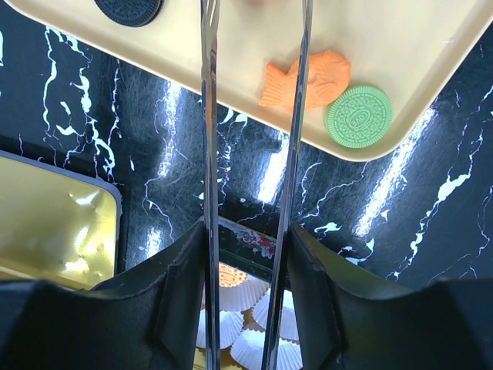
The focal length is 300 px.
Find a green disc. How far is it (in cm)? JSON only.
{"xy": [358, 119], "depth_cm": 21.2}
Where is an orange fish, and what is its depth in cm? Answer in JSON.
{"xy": [329, 72], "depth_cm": 19.3}
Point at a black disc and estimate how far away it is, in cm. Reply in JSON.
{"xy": [132, 13], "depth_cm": 19.6}
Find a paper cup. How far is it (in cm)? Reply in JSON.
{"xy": [288, 331], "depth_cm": 30.4}
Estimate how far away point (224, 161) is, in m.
0.253
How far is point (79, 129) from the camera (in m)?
0.255
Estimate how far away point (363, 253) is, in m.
0.282
